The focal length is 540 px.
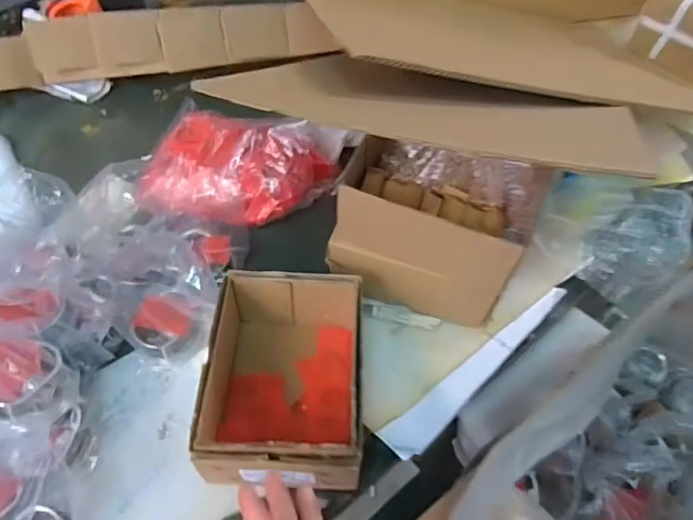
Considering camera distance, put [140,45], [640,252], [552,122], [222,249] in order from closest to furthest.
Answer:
1. [552,122]
2. [222,249]
3. [640,252]
4. [140,45]

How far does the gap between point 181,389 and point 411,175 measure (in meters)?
0.352

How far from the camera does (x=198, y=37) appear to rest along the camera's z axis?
0.806 meters

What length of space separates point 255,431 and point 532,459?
300 mm

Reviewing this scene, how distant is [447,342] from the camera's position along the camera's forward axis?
630mm

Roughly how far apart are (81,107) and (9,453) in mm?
536

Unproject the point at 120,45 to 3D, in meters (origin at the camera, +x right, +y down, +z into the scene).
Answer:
(-0.328, -0.311, 0.780)

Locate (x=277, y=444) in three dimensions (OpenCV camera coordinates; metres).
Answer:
(-0.060, 0.161, 0.470)

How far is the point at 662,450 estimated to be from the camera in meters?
0.750

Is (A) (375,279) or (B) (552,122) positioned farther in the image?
(A) (375,279)

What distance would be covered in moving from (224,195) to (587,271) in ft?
1.527

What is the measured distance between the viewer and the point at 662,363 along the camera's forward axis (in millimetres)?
805

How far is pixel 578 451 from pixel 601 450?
3.7cm

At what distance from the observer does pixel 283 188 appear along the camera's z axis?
702mm

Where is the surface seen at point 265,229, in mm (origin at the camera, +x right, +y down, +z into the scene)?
(-108, -40, 716)

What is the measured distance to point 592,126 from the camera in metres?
0.495

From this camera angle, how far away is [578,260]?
2.242 ft

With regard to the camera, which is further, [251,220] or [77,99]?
[77,99]

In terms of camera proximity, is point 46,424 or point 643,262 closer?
point 46,424

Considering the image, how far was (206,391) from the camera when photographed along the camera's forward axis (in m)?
0.497

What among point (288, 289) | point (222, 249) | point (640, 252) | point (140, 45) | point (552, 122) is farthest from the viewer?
point (140, 45)

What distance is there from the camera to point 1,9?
97.6 centimetres

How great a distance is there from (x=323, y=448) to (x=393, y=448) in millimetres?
126
